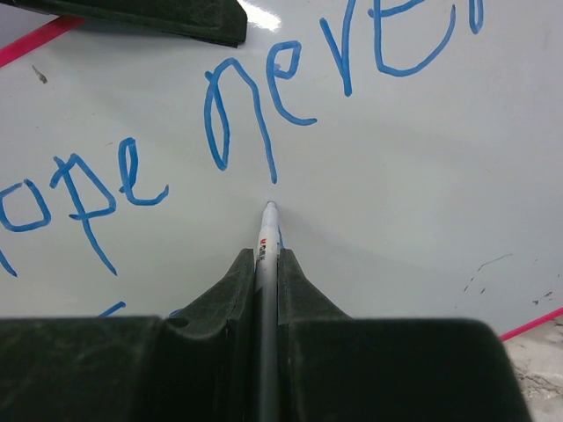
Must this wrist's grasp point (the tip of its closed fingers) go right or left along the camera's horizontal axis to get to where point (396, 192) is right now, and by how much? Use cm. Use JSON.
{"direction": "right", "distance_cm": 7.0}

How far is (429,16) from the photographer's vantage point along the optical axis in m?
0.165

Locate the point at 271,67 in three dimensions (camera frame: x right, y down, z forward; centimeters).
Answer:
(-0.6, -6.9, 16.3)

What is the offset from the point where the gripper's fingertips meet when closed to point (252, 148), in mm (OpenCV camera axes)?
(-10, -53, 27)

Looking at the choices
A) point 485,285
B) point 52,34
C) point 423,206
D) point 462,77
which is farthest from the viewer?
point 485,285

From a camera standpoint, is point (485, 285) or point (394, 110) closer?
point (394, 110)

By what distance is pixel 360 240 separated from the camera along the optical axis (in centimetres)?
20.5

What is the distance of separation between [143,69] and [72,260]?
0.110 meters

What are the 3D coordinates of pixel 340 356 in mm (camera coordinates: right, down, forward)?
(5, 13, 32)

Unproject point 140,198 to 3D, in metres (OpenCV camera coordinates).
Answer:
(-0.075, -0.008, 0.180)

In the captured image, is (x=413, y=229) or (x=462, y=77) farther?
(x=413, y=229)

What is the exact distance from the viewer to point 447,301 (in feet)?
0.764

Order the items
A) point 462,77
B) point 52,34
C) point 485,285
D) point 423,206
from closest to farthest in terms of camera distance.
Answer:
point 52,34
point 462,77
point 423,206
point 485,285

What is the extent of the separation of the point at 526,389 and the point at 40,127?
0.361 meters

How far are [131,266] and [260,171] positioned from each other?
0.091 meters

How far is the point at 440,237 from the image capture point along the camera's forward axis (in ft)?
0.698

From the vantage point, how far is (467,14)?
0.168 meters

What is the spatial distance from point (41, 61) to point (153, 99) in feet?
0.161

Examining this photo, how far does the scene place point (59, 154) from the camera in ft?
0.548

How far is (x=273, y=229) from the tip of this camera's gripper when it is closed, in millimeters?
17

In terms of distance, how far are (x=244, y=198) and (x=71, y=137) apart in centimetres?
8.9

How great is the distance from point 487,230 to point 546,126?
6.8 cm

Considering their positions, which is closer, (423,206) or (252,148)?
(252,148)

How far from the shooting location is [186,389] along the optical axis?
1.47 inches

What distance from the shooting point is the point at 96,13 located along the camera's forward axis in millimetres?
135

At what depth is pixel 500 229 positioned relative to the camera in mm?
216

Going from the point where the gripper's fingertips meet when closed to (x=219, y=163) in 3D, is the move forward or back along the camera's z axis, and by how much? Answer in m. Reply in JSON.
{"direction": "forward", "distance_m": 0.028}
